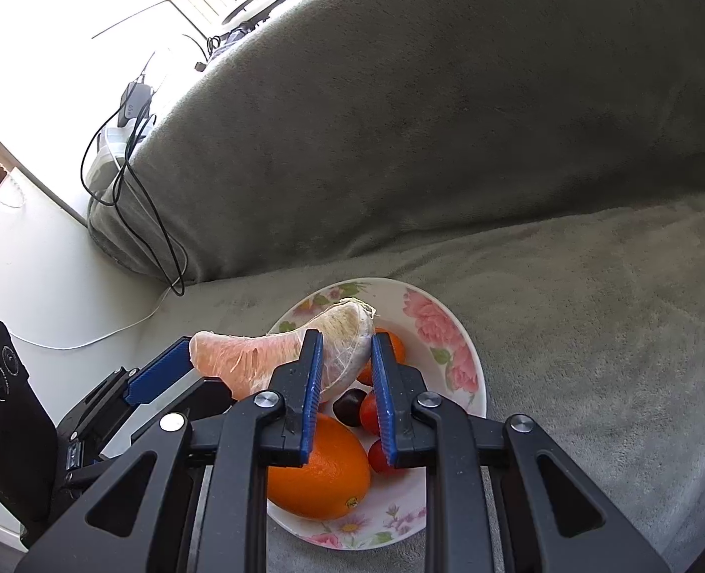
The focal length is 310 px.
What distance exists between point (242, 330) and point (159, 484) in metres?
0.274

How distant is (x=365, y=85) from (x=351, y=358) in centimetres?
14.8

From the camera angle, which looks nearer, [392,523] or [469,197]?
[392,523]

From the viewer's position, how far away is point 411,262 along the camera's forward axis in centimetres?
23.7

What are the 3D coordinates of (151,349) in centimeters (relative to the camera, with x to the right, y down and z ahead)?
(-31.9, 10.8, 41.2)

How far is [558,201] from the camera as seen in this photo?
0.182 m

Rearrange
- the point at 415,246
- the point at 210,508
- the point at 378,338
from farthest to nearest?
the point at 415,246, the point at 378,338, the point at 210,508

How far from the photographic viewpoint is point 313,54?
137mm

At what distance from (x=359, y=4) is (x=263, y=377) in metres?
0.190

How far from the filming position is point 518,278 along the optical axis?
0.182 metres

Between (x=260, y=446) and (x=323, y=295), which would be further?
(x=323, y=295)

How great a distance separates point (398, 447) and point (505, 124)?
0.181m

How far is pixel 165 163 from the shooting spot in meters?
0.230

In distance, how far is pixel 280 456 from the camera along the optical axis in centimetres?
6.5

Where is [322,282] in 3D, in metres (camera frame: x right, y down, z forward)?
(-0.027, -0.004, 0.276)

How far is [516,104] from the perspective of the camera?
0.138 m

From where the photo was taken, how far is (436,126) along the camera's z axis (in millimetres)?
168

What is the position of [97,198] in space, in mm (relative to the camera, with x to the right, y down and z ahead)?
(-331, -106, 286)

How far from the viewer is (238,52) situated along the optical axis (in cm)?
14.0

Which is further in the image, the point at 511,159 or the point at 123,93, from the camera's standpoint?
the point at 123,93

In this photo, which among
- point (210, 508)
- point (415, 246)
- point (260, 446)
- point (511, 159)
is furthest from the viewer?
point (415, 246)

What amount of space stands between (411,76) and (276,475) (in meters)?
0.226

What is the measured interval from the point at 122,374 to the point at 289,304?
165 millimetres
